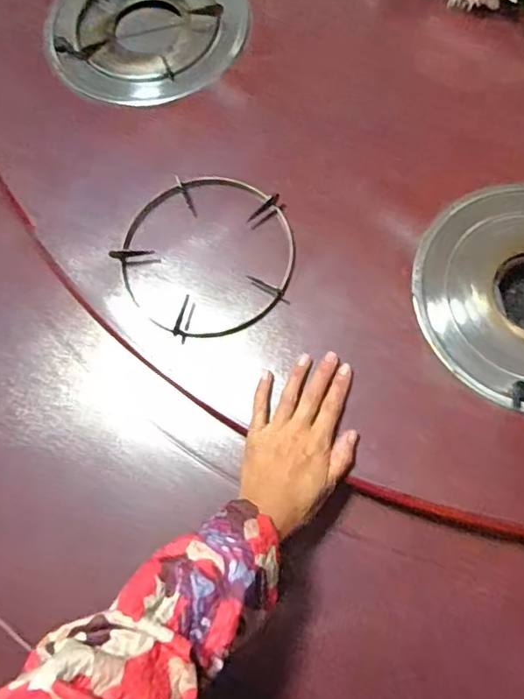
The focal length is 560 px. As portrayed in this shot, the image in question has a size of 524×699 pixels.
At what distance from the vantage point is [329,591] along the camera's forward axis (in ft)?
1.85

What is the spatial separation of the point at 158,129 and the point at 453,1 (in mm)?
414

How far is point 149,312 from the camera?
2.036 ft

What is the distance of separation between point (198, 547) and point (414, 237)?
381 millimetres

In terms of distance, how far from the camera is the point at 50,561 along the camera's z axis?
632 millimetres

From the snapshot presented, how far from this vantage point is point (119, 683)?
1.257ft

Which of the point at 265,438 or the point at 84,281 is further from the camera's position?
the point at 84,281

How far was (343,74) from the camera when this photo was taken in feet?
2.37

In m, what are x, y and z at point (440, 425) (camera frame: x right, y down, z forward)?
(0.179, 0.074, 0.558)

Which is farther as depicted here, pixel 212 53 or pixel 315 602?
pixel 212 53

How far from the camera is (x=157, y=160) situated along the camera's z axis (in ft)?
2.16

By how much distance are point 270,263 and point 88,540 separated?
1.111 ft

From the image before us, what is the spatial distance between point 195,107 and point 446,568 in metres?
0.59

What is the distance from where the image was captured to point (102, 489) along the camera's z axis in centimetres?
61.2

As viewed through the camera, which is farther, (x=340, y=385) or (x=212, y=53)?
(x=212, y=53)

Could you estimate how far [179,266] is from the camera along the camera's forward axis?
2.047ft

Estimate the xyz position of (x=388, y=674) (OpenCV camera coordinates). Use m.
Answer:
(0.120, 0.302, 0.549)

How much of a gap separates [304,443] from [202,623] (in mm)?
169

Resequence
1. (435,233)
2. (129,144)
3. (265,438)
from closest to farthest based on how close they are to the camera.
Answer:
1. (265,438)
2. (435,233)
3. (129,144)

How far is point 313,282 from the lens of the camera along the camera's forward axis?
0.60 meters

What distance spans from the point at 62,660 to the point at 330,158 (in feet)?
1.84

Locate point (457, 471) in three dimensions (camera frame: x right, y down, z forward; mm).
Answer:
(194, 119, 554)

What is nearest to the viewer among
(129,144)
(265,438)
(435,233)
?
(265,438)
